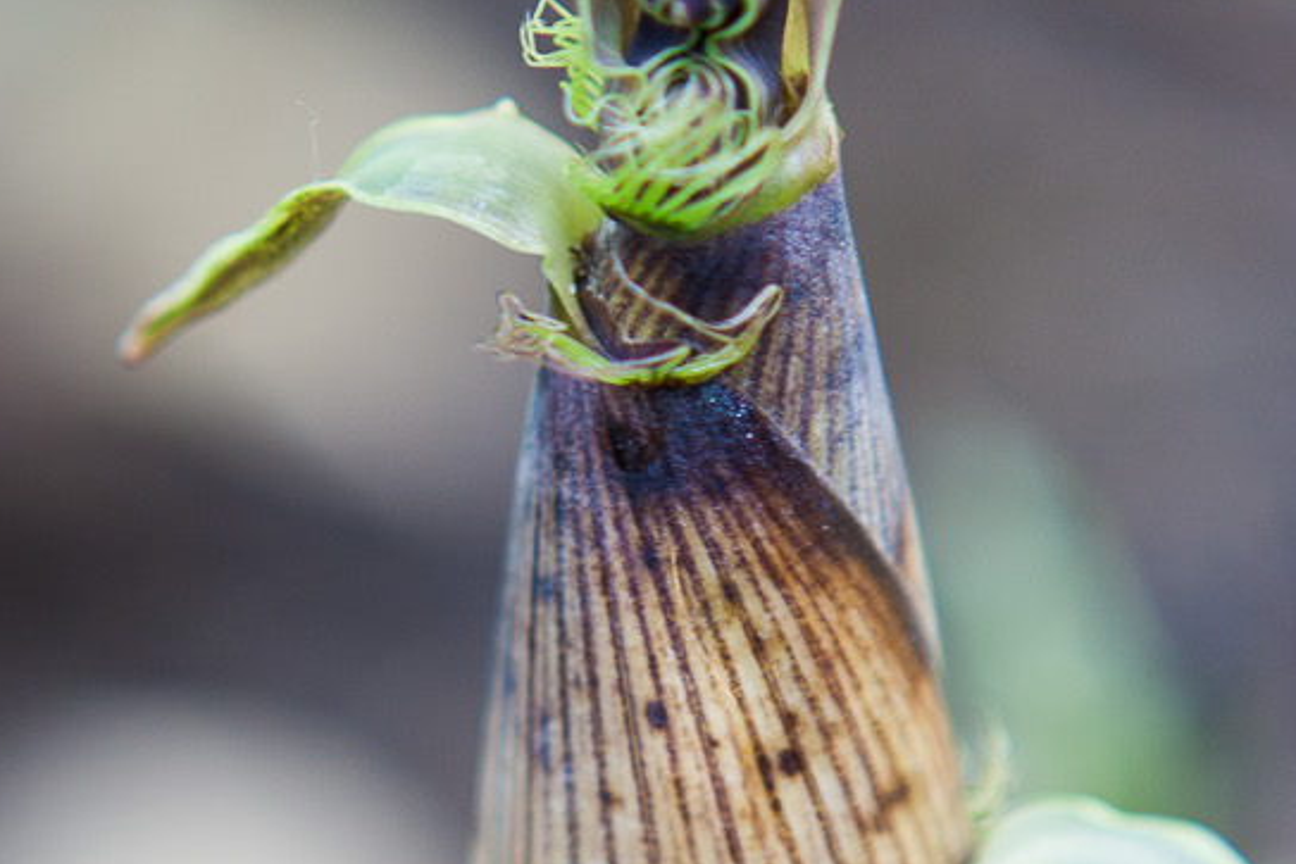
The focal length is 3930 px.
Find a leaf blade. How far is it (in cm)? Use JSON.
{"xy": [399, 179], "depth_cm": 14.0}
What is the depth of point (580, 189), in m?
0.144
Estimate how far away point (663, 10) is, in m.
0.142
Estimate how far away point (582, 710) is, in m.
0.157
